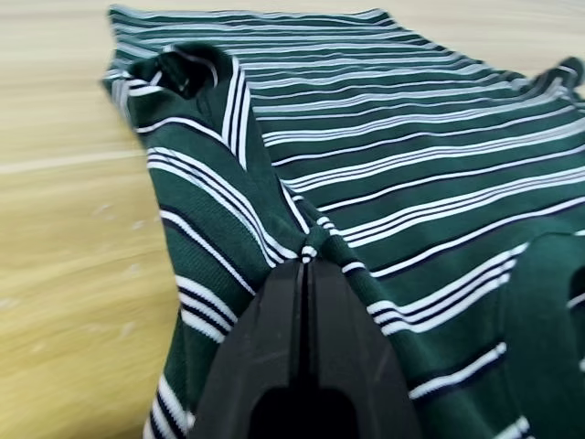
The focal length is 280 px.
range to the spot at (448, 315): 9.8 cm
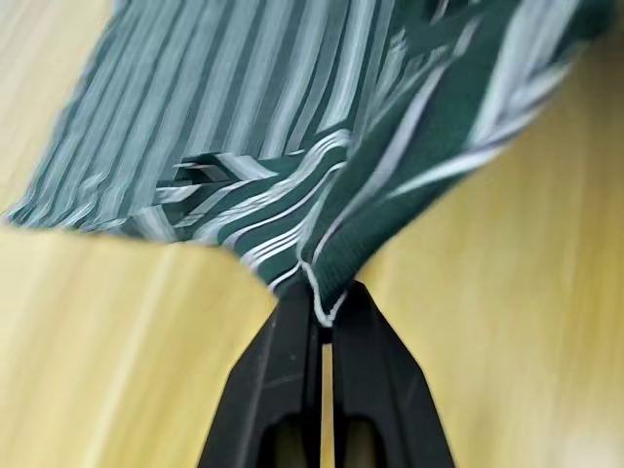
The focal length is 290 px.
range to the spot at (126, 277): 21.2 cm
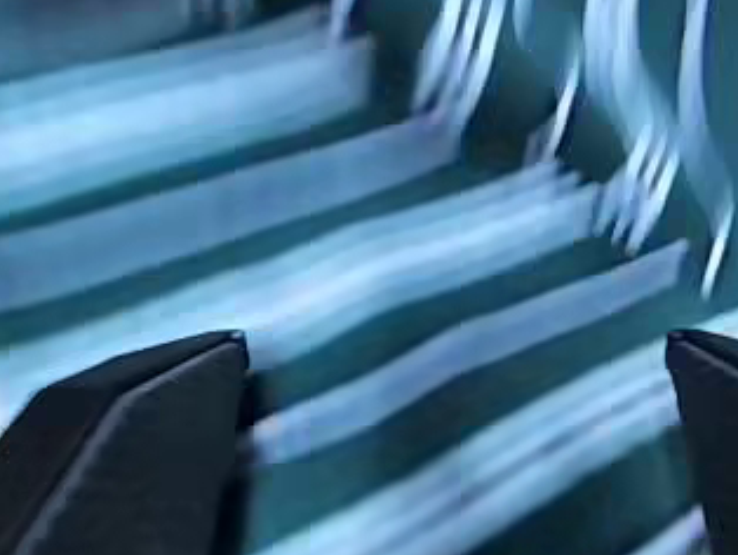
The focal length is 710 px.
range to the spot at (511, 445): 10.8 cm
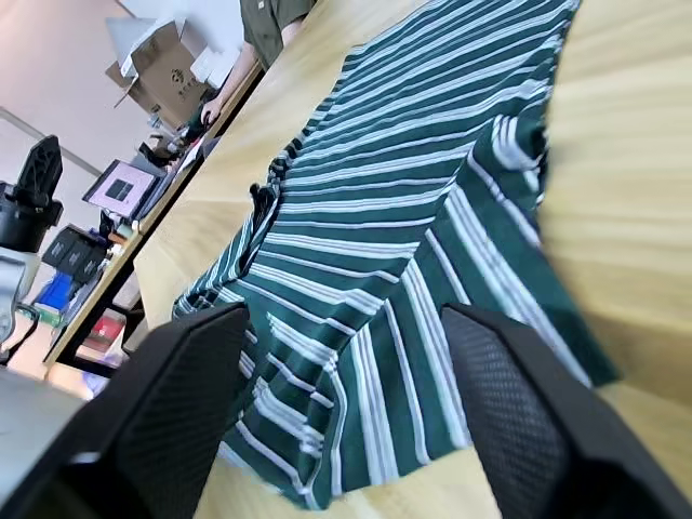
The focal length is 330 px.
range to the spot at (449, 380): 13.9 cm
